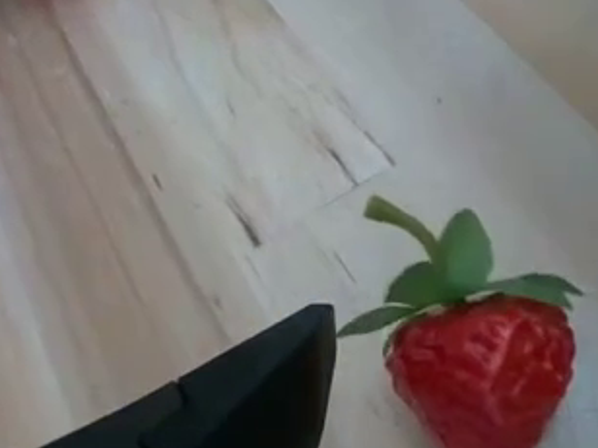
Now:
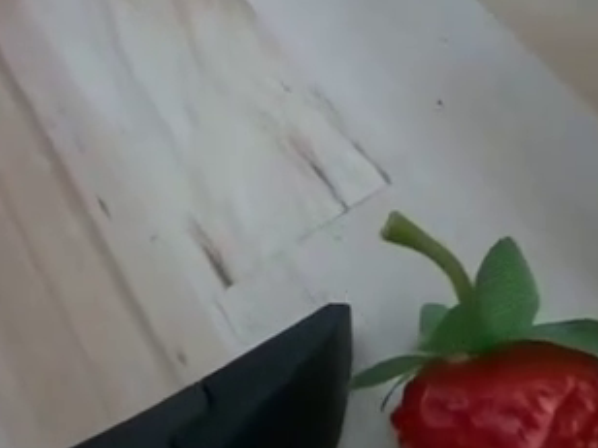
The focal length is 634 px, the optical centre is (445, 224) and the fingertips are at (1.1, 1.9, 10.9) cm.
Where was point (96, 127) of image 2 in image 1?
[151, 116]
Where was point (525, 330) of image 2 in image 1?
[485, 284]
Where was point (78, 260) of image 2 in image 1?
[136, 224]
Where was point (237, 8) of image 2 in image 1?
[271, 21]
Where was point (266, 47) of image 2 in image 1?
[295, 53]
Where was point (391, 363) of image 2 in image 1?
[384, 309]
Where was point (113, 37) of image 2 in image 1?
[168, 45]
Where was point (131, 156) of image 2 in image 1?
[180, 140]
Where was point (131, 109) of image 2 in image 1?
[181, 103]
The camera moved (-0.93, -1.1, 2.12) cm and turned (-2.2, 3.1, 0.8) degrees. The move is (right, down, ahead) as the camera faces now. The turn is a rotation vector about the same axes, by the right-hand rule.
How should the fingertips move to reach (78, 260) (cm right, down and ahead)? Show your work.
In image 1: (136, 224)
Lens distortion: small
With the camera's turn undone = (136, 224) rotated by (2.2, -3.1, -0.8) degrees = (92, 204)
Disparity in y = 204 − 260 = -56 px
Pixels from centre = 204 − 224 = -20 px
Depth = (focal length × move down − pixels from centre × move ahead) / disparity = (634 × (-1.1) − (-20) × 2.12) / (-56) = (-697.4 − (-42.4)) / (-56) = -655 / (-56) = 11.7 cm
Right of the camera = (x − centre x) × depth / focal length = (78 − 445) × 11.7 / 634 = -6.8 cm
Down from the camera = (y − centre y) × depth / focal length = (260 − 224) × 11.7 / 634 = 0.7 cm
From the fingertips = (right, down, depth) − fingertips = (-6.8, 0.7, 11.7) − (1.1, 1.9, 10.9) = (-7.9, -1.2, 0.8) cm
Between the fingers? no
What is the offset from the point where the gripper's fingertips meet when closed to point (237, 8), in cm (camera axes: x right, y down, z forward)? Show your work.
In image 1: (271, 21)
Lens distortion: small
With the camera's turn undone = (271, 21) rotated by (2.2, -3.1, -0.8) degrees = (228, -7)
Disparity in y = -7 − 8 = -15 px
Pixels from centre = -7 − 224 = -231 px
Depth = (focal length × move down − pixels from centre × move ahead) / disparity = (634 × (-1.1) − (-231) × 2.12) / (-15) = (-697.4 − (-489.72)) / (-15) = -207.68 / (-15) = 13.8 cm
Right of the camera = (x − centre x) × depth / focal length = (237 − 445) × 13.8 / 634 = -4.5 cm
Down from the camera = (y − centre y) × depth / focal length = (8 − 224) × 13.8 / 634 = -4.7 cm
From the fingertips = (right, down, depth) − fingertips = (-4.5, -4.7, 13.8) − (1.1, 1.9, 10.9) = (-5.6, -6.6, 2.9) cm
Between the fingers? no
